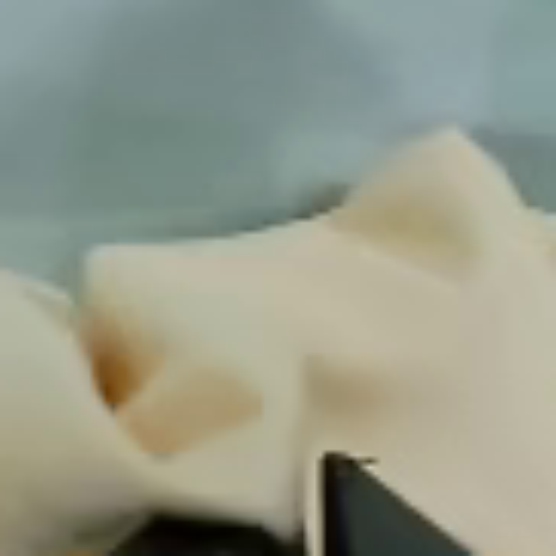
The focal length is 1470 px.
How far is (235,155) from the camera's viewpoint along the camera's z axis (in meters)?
0.268

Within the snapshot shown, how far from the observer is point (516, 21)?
0.954 ft

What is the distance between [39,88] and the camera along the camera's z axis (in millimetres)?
254

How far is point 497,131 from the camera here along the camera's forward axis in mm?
290

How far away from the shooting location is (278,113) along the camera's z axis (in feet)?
0.891

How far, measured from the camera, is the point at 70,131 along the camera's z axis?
25.6cm

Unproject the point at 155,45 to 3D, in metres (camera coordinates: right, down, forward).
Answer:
(-0.022, -0.041, 0.262)

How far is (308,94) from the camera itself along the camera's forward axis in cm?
27.4

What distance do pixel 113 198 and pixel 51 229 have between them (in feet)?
0.040

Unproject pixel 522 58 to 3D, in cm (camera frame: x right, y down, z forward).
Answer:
(4.9, -4.4, 29.2)

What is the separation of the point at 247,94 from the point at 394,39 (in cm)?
3.2

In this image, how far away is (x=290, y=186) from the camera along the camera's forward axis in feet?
0.895

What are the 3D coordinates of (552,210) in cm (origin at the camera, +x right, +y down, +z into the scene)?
(5.6, -1.4, 29.6)

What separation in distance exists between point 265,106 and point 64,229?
0.144 feet

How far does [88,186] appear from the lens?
0.258 metres
